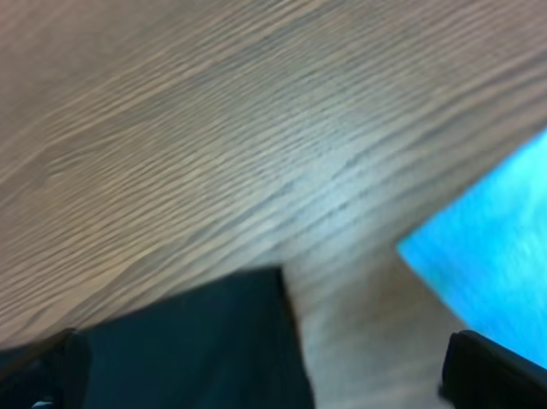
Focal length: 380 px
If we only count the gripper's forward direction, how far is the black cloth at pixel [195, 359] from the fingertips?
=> 10.2 cm.
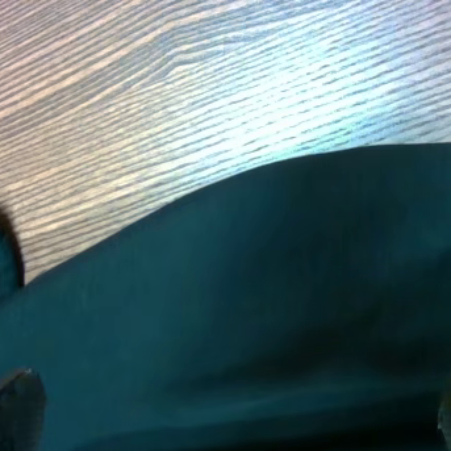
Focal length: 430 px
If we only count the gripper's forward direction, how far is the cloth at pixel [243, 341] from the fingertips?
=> 11.5 cm.
